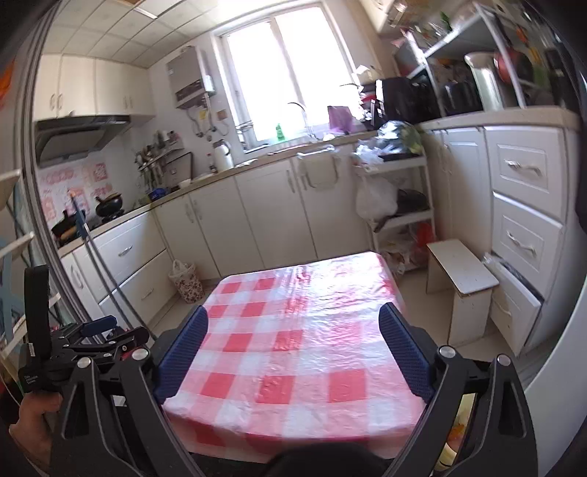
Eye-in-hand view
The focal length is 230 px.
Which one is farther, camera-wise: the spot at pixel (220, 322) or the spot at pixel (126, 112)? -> the spot at pixel (126, 112)
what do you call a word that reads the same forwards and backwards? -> a palindrome
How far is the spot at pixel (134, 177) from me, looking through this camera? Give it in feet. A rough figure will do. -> 6ft
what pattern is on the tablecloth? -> red/pink and white checks
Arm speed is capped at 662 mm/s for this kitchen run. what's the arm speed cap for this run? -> 662 mm/s
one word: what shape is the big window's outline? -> Rectangular
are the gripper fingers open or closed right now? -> open, fingers wide apart
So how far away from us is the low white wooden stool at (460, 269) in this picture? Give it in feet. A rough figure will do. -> 2ft
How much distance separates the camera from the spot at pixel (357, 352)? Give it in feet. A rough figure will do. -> 1ft
